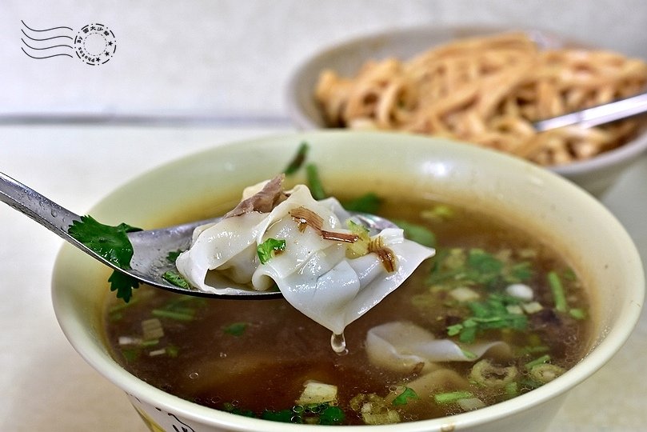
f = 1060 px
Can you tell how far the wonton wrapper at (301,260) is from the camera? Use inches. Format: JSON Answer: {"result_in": 10.9}
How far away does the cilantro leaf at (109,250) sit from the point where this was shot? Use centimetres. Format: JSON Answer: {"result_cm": 27.2}
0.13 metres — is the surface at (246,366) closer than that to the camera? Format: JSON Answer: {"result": false}
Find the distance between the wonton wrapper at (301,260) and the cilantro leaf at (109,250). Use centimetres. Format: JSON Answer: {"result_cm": 4.9}
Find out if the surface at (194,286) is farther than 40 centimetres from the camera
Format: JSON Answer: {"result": false}
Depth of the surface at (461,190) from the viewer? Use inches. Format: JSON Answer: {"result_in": 13.9}
